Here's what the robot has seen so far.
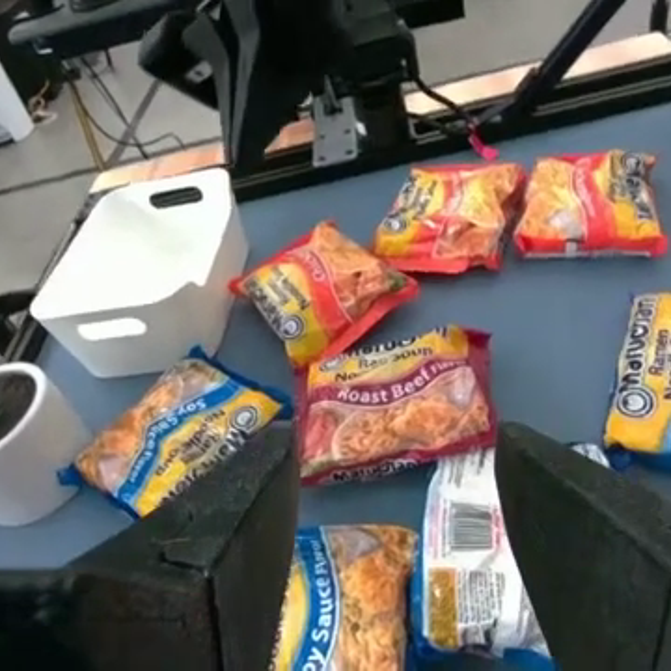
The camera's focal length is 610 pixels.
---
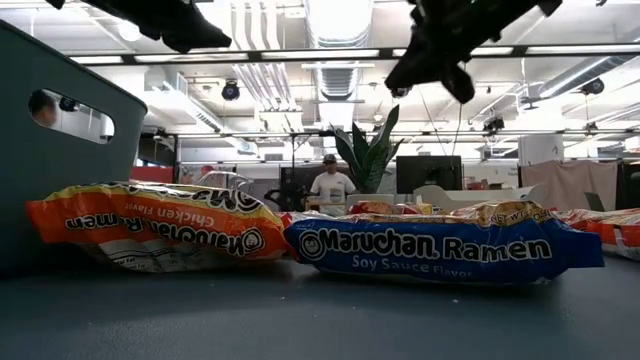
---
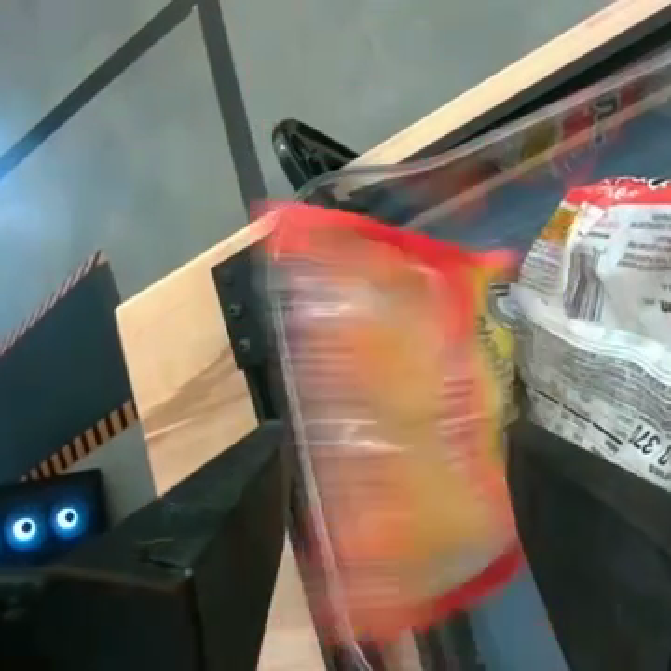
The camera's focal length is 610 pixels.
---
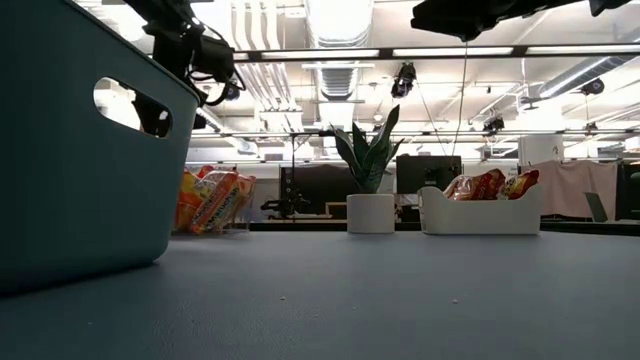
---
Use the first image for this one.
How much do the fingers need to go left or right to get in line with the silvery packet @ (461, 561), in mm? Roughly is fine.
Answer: For the silvery packet @ (461, 561): 49 millimeters right.
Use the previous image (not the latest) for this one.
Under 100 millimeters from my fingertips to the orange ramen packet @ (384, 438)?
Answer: yes
